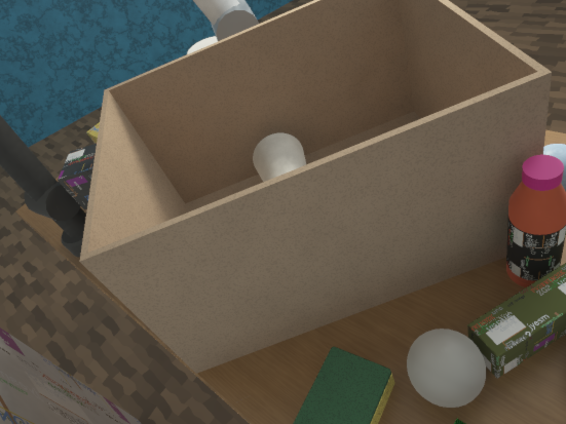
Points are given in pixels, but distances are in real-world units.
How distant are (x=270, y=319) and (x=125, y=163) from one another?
0.251 m

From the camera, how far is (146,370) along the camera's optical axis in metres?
1.439

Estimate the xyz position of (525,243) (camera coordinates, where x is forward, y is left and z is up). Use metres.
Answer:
(0.430, -0.224, -0.029)

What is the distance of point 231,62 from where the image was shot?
0.600 meters

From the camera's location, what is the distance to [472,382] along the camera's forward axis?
0.386 meters

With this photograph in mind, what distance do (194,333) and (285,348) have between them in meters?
0.105

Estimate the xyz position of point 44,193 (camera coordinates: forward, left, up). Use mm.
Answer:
(653, 337, 26)

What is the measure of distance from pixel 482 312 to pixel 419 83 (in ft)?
1.069

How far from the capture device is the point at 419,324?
48.6 cm

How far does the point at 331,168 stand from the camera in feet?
1.215

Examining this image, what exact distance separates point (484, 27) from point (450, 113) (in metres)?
0.123

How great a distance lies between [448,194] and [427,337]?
129mm

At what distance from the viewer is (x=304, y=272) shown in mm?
451

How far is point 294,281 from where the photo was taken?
45.7cm

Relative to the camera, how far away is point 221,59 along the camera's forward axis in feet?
1.949

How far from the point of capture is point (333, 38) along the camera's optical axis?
60.8cm

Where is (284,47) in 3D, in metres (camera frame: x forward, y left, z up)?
(0.602, -0.001, 0.214)

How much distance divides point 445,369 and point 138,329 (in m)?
1.354
